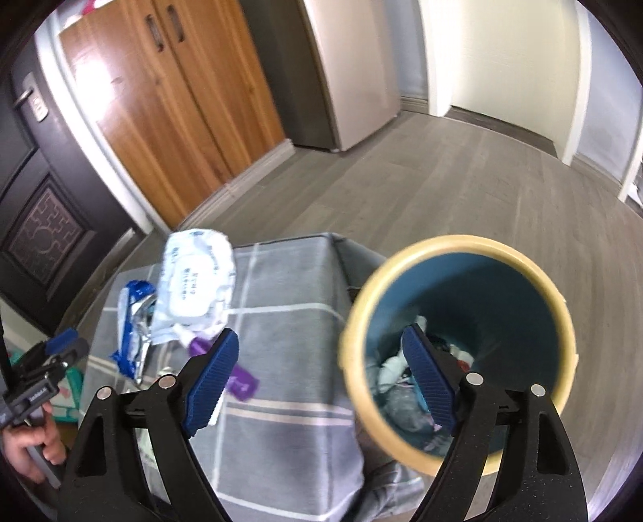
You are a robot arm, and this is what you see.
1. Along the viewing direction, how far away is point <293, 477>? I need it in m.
0.184 metres
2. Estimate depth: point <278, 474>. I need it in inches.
7.4 inches
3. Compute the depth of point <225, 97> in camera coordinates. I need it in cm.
62.8 centimetres
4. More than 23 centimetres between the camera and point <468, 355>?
yes
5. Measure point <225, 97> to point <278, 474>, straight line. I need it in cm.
92.5 centimetres
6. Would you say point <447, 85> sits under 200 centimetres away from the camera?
yes
